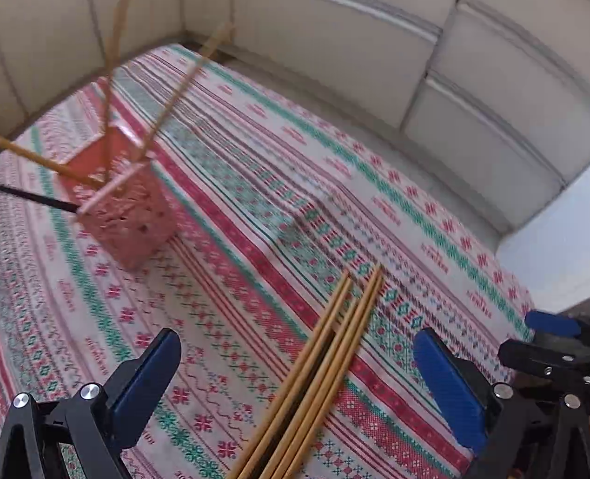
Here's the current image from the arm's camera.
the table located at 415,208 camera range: 12.5 inches
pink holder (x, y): 127,208
